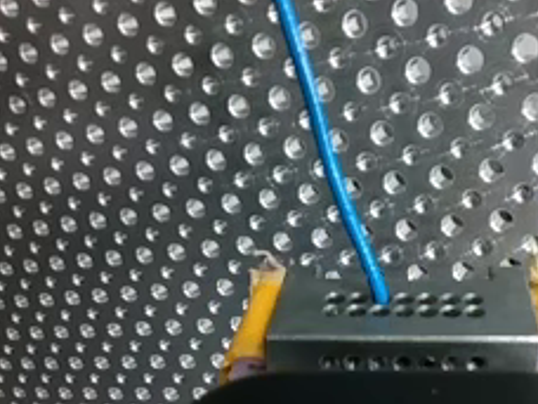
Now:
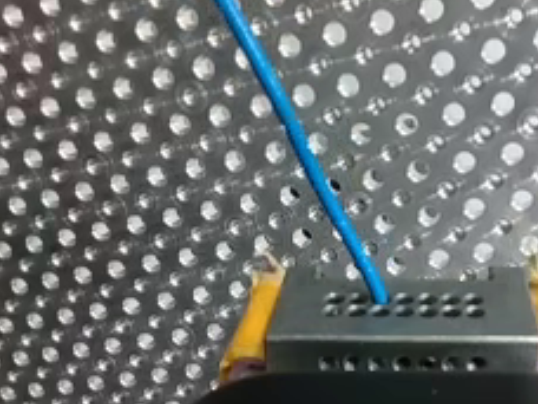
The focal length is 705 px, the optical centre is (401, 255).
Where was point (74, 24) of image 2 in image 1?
out of view
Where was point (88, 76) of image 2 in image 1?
out of view
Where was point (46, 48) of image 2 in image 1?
out of view
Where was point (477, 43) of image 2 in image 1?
out of view
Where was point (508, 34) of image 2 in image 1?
out of view
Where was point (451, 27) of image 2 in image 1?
out of view
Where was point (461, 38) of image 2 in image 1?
out of view
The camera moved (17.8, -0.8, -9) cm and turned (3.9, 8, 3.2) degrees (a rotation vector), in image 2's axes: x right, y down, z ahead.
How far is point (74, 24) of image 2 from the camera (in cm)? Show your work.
Same point in image 1: out of view, so can't triangulate
Estimated depth ≈ 30.5 cm
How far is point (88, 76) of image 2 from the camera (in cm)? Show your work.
Same point in image 1: out of view, so can't triangulate
Estimated depth ≈ 31.2 cm
